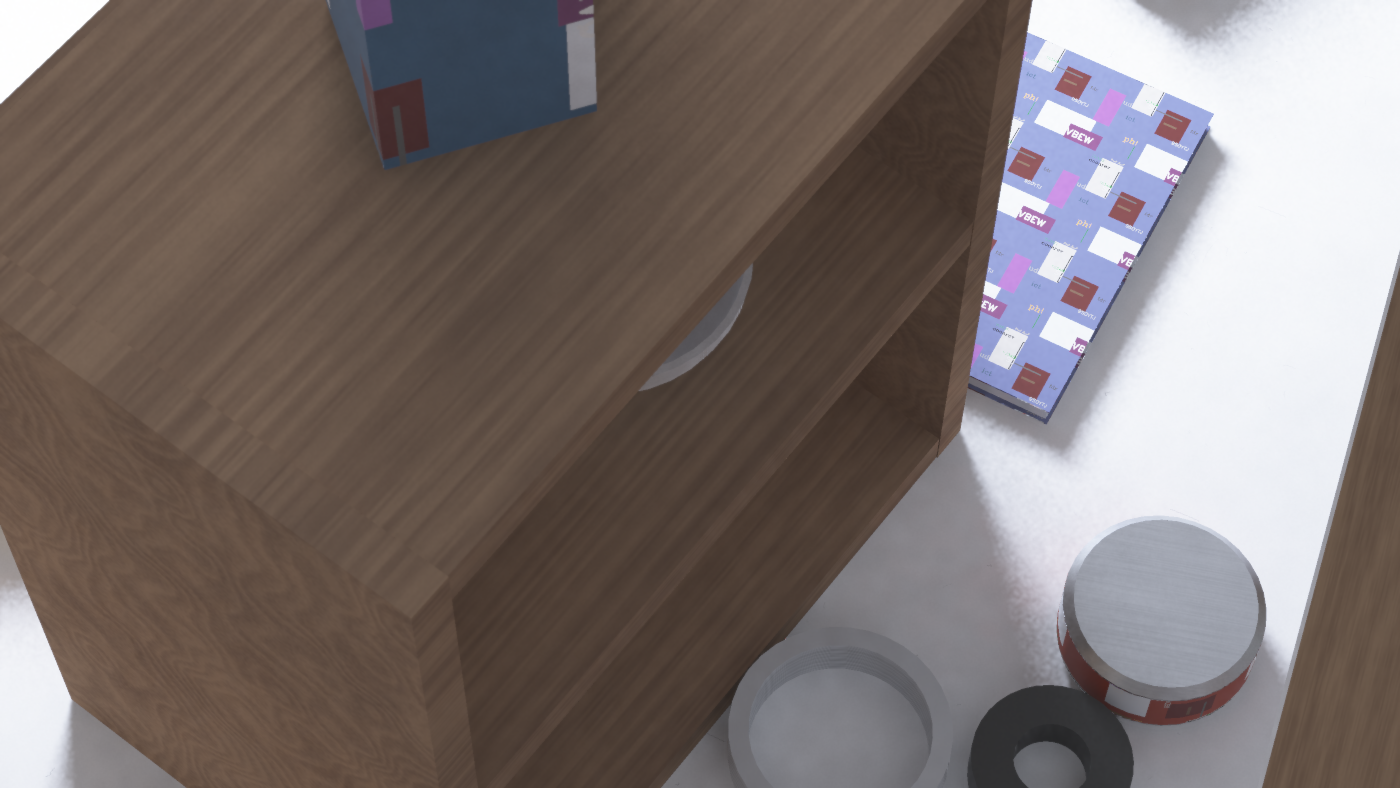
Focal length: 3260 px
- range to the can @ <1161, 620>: 1.35 meters
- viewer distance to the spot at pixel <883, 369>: 1.40 meters
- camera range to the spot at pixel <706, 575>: 1.38 meters
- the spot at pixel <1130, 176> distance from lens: 1.49 meters
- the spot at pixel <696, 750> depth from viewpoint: 1.36 meters
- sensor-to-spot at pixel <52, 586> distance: 1.24 meters
